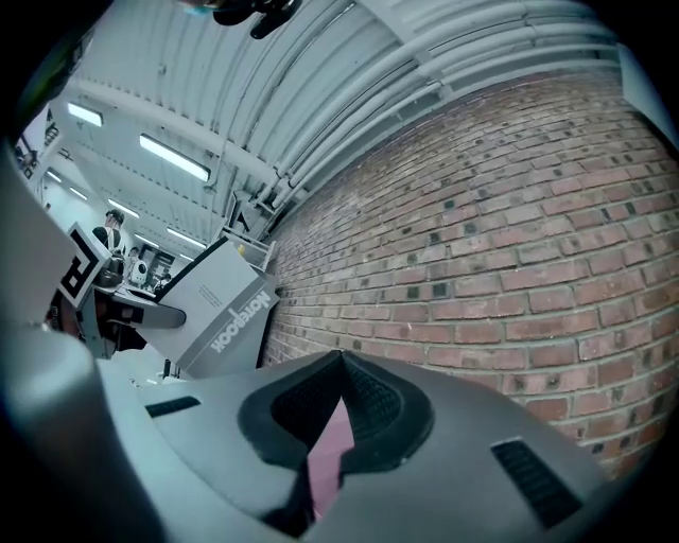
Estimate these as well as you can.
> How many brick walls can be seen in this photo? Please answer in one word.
One
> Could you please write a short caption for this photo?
A fisheye view from a gripper in an industrial-style room with a brick wall and white pipes along the ceiling.
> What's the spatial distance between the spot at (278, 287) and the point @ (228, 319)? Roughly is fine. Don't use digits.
One hundred sixteen centimetres
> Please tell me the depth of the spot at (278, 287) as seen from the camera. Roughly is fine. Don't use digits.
One hundred thirty-two centimetres
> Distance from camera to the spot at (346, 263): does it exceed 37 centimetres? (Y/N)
Y
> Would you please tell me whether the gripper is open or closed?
Closed, or nearly so
